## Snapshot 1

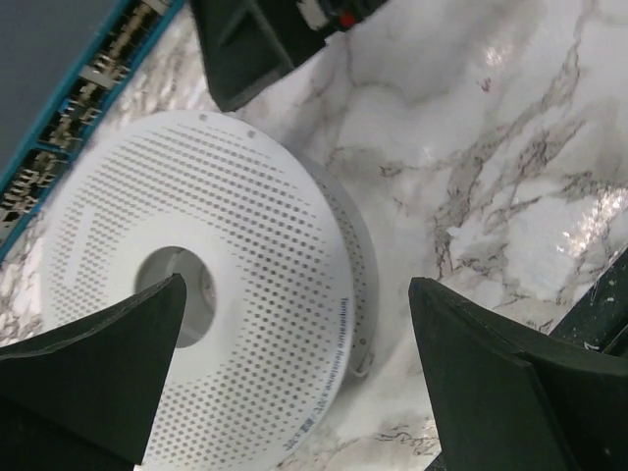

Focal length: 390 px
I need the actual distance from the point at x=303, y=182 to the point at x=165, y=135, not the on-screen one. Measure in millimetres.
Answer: 84 mm
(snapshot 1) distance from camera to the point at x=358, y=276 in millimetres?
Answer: 239 mm
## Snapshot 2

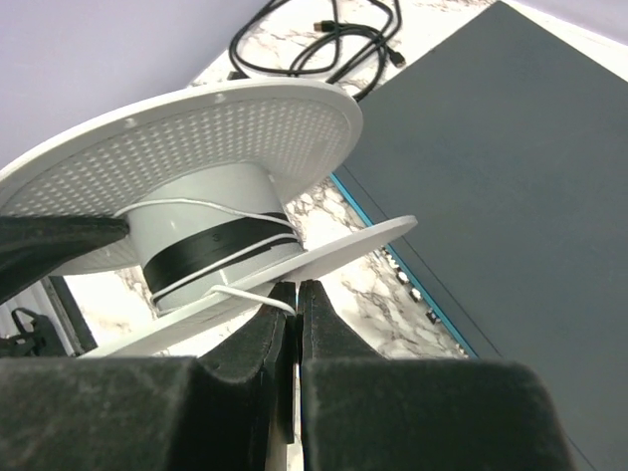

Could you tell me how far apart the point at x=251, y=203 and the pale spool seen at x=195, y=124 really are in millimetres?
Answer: 51 mm
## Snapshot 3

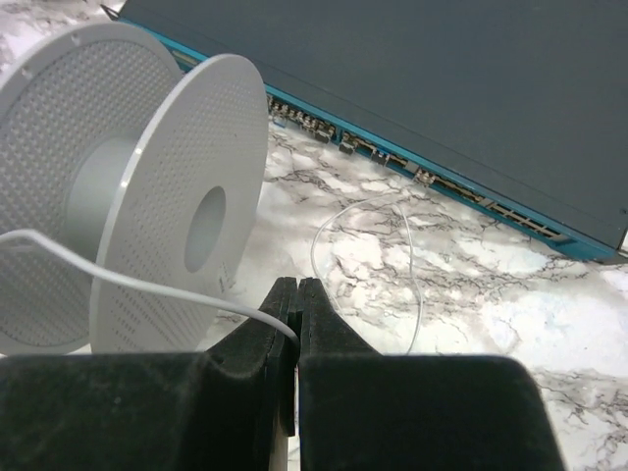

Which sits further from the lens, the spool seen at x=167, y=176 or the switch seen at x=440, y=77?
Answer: the switch
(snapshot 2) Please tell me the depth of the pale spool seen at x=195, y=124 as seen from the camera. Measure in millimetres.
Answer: 140 mm
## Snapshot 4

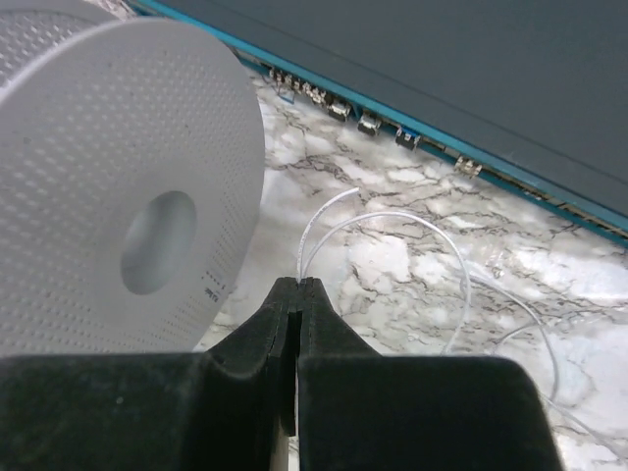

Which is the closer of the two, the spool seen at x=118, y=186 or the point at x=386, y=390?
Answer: the point at x=386, y=390
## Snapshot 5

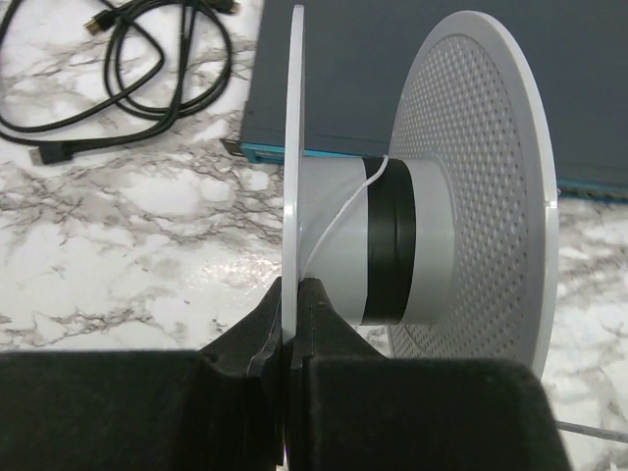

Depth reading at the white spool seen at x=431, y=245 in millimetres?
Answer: 143 mm
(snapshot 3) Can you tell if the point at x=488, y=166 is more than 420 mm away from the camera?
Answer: no
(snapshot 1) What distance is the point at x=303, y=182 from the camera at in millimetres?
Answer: 180 mm
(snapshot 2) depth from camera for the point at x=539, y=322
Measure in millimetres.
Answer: 334 mm
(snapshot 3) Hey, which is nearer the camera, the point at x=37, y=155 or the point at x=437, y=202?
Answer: the point at x=37, y=155
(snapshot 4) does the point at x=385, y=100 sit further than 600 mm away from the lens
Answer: no
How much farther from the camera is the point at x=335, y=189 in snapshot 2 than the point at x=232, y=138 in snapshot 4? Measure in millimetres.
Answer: 280 mm
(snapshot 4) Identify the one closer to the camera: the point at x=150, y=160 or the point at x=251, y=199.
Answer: the point at x=150, y=160
